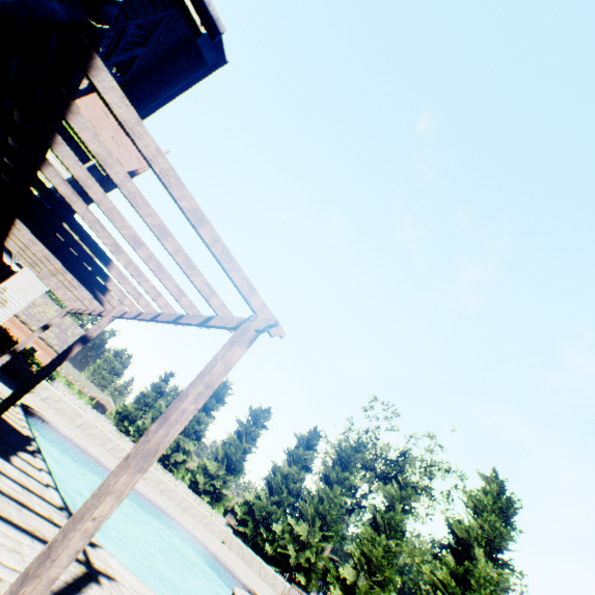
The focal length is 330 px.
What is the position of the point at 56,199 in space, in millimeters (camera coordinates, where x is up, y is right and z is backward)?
(1463, -3619, -4828)

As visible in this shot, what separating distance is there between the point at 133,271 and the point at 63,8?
3.23 m

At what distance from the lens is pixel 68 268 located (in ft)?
22.7

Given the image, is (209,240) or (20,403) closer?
(209,240)

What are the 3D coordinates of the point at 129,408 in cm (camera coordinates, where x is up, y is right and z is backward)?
(-1693, -2572, -4968)

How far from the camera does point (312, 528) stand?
2482cm

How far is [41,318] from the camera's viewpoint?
41492mm

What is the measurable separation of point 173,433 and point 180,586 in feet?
64.4

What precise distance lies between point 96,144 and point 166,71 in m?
3.99

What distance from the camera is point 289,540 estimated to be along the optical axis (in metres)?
23.9

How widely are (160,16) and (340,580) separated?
28.4 m

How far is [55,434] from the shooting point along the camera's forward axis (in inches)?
557

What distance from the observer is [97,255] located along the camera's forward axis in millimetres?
5208

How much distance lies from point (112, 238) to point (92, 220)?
1.08 ft

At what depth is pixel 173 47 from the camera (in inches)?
226

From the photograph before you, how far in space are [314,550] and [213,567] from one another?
10.5 metres

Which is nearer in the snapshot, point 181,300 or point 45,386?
point 181,300

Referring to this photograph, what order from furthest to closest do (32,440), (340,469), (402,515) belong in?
(340,469), (402,515), (32,440)

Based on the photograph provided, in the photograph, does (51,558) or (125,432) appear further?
(125,432)

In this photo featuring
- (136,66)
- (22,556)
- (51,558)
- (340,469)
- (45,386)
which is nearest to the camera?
(51,558)

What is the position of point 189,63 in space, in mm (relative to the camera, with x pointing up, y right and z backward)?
(4293, -1996, -6008)

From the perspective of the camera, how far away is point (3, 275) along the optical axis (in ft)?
39.4

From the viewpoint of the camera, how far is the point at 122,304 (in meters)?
6.93
